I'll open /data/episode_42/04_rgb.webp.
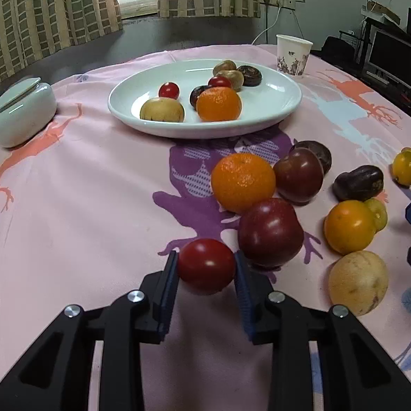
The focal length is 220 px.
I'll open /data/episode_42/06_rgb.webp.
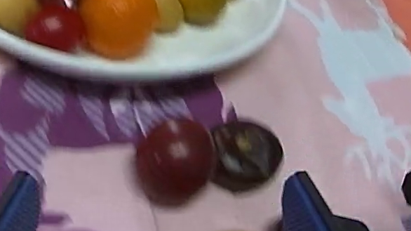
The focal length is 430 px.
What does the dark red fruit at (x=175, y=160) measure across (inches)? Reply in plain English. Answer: To grasp the dark red fruit at (x=175, y=160), the gripper must open about 1.4 inches.
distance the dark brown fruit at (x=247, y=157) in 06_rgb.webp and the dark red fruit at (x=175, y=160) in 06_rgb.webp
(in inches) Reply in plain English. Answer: The dark brown fruit at (x=247, y=157) in 06_rgb.webp and the dark red fruit at (x=175, y=160) in 06_rgb.webp sit about 1.8 inches from each other.
